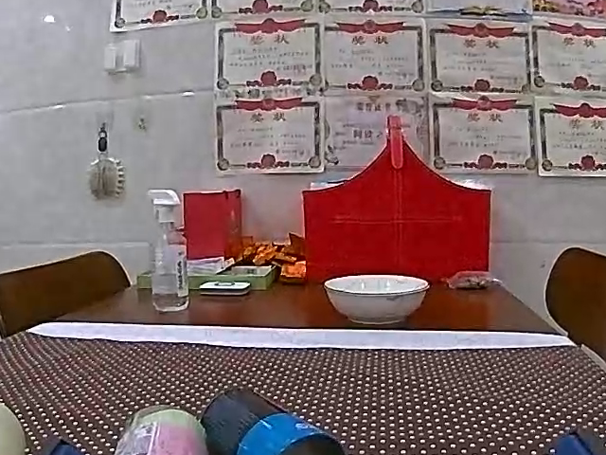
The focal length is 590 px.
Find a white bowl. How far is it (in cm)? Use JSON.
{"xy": [364, 298], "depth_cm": 90.2}
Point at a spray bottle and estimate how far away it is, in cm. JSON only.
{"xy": [169, 255], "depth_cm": 103.9}
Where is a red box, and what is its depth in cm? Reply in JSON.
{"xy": [211, 216], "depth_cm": 137.7}
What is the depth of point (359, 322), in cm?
92.8
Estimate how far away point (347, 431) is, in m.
0.523
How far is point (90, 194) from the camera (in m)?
1.543
